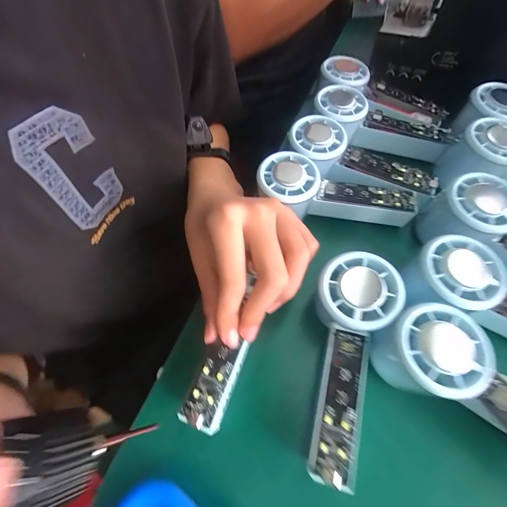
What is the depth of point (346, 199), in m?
0.247
